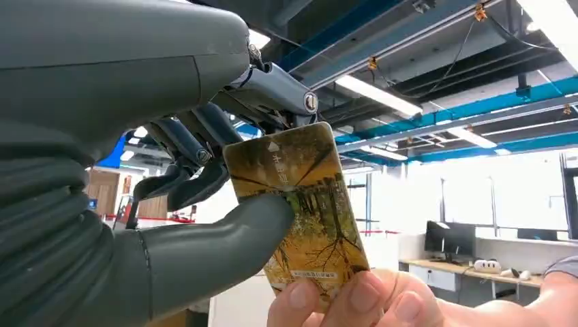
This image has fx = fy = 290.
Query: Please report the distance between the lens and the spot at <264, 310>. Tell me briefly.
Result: Seen from the camera, the spot at <264, 310> lies at a depth of 0.325 m.
